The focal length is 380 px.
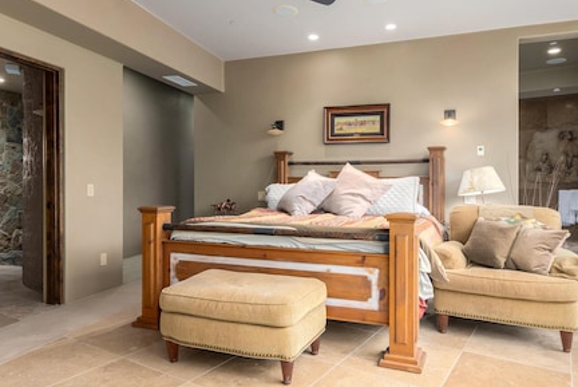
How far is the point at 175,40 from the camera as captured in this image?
14.0 feet

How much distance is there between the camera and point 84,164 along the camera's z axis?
12.5ft

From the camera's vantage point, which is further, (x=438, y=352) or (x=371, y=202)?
(x=371, y=202)

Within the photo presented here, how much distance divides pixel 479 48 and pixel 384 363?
3.50 metres

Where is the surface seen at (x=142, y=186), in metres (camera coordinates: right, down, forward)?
(-2.21, -0.11, 6.02)

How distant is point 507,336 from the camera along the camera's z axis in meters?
2.55

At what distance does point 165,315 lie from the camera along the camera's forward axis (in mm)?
2271

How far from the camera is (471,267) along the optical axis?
2.67 m

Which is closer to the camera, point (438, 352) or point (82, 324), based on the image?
point (438, 352)

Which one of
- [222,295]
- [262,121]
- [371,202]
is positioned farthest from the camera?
[262,121]

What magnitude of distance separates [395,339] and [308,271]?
66 centimetres

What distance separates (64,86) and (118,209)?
1.32 metres

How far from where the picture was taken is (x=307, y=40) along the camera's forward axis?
4417mm

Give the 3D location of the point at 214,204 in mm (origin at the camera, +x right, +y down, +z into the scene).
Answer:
(-998, 141, 5334)

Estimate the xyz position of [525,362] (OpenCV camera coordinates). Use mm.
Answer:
(1421, 1010, 2172)

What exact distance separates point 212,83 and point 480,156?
136 inches

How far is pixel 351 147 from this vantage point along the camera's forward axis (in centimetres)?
461

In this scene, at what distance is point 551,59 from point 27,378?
6.41m

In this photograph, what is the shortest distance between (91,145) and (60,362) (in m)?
2.14

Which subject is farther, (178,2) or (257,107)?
(257,107)

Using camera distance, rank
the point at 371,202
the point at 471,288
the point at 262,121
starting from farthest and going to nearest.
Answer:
the point at 262,121, the point at 371,202, the point at 471,288

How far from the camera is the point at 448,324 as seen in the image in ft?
9.22

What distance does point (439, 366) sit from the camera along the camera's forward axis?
217 centimetres
